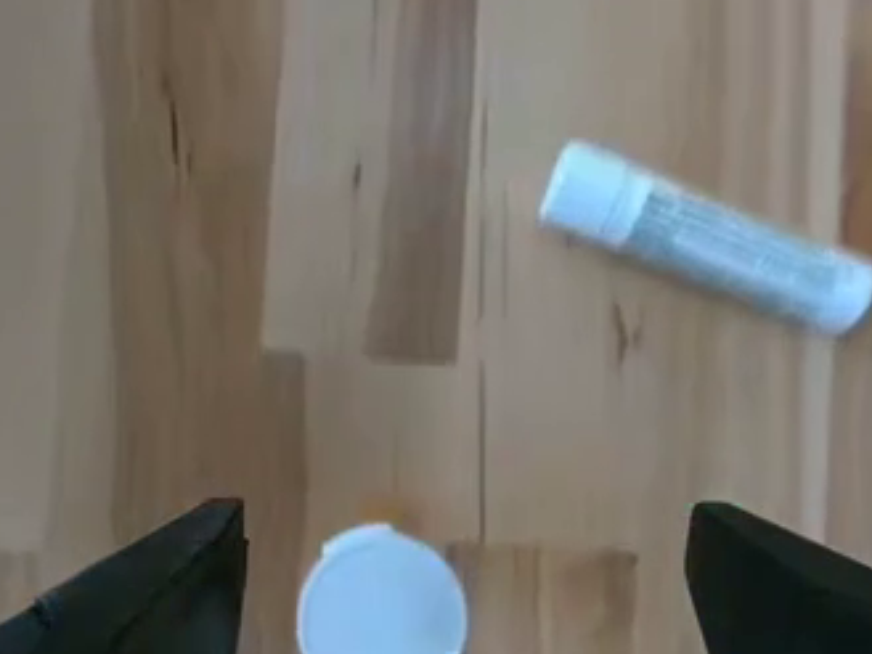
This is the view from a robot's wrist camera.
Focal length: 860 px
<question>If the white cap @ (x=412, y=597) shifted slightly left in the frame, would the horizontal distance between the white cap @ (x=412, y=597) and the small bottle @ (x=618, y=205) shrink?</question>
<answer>no</answer>
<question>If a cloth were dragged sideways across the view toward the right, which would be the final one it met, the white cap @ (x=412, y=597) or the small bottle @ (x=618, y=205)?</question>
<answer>the small bottle</answer>
